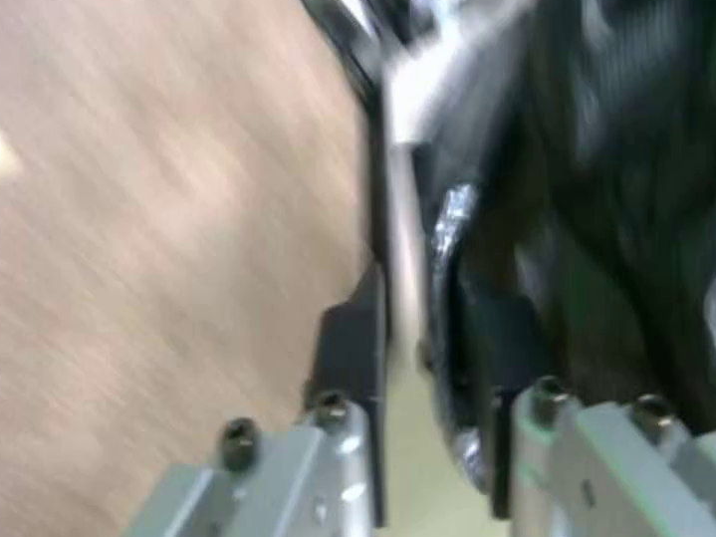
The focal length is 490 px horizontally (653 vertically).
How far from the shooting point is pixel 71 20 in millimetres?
400

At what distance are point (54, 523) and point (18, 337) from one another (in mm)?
90

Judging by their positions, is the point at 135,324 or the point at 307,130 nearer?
the point at 135,324

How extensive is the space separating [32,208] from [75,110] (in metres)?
0.076

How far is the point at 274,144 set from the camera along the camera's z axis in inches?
22.65

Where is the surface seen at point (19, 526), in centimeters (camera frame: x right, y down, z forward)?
(-19.5, 11.2, 29.0)

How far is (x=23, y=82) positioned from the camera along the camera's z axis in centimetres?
35.7

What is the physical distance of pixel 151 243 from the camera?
16.11 inches

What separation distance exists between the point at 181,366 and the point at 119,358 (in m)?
0.051

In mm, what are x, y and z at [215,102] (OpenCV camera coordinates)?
(-150, -132, 515)

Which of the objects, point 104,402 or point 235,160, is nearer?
point 104,402

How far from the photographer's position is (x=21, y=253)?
328mm

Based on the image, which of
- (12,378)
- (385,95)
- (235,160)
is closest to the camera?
(12,378)

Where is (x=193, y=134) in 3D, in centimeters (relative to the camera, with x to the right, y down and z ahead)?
(-16.0, -9.8, 47.8)

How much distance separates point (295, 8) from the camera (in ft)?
2.269

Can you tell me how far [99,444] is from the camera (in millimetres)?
338

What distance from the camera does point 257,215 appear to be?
0.521 m

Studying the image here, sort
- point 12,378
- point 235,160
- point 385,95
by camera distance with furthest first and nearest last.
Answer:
point 385,95, point 235,160, point 12,378

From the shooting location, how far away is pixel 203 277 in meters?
0.444

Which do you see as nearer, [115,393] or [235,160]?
[115,393]

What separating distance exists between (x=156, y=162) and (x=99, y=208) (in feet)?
0.224

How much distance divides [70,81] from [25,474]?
22.3cm

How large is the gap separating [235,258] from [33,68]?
0.196 metres
